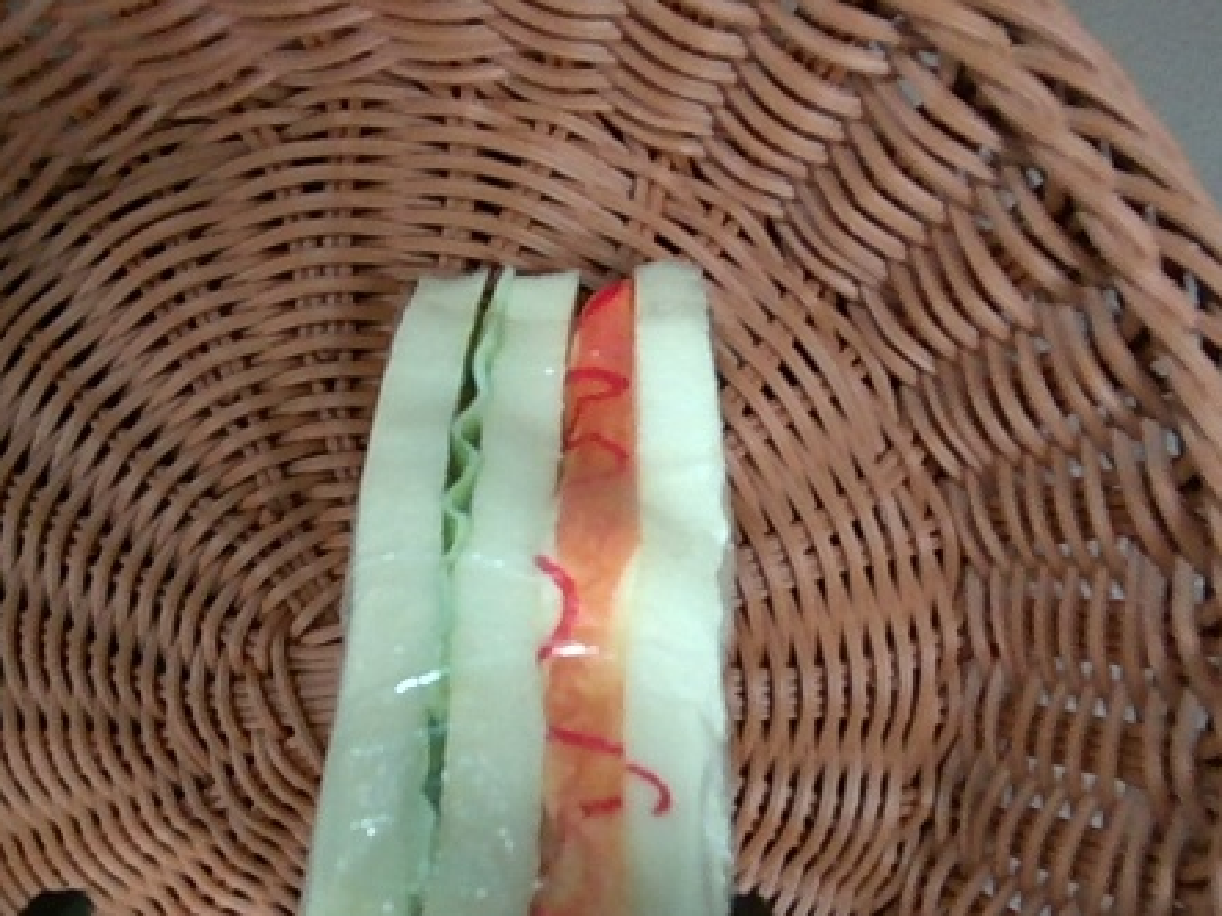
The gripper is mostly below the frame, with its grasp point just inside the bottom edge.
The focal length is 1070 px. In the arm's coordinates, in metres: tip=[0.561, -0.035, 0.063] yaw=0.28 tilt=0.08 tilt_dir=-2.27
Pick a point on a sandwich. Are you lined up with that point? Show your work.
Sandwich: pixel (539, 804)
Where the gripper would land: (410, 911)
Offset right in the image: about 0.021 m
Offset up in the image: about 0.032 m
Image right, in the arm's axes = (cos(yaw), sin(yaw)) = (cos(0.28), sin(0.28)) = (0.961, 0.276)
Image up, in the arm's axes = (-sin(yaw), cos(yaw)) = (-0.276, 0.961)
Move = offset right * image right + offset up * image up = 0.021 * (0.961, 0.276) + 0.032 * (-0.276, 0.961) = (0.011, 0.037) m
Target = tip + move = (0.561, -0.035) + (0.011, 0.037) = (0.572, 0.002) m
Distance to move = sqrt(0.011^2 + 0.037^2) = 0.039 m
Lined up (within 0.02 m)? 0.039 >= 0.02, so no
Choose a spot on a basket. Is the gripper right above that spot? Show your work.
Basket: pixel (17, 531)
Where the gripper would land: (410, 911)
Offset right in the image: about -0.083 m
Offset up in the image: about 0.050 m
Image right, in the arm's axes = (cos(yaw), sin(yaw)) = (cos(0.28), sin(0.28)) = (0.961, 0.276)
Image up, in the arm's axes = (-sin(yaw), cos(yaw)) = (-0.276, 0.961)
Move = offset right * image right + offset up * image up = -0.083 * (0.961, 0.276) + 0.050 * (-0.276, 0.961) = (-0.094, 0.025) m
Target = tip + move = (0.561, -0.035) + (-0.094, 0.025) = (0.467, -0.010) m
Distance to move = sqrt((-0.094)^2 + 0.025^2) = 0.097 m
Lined up (within 0.02 m)? 0.097 >= 0.02, so no
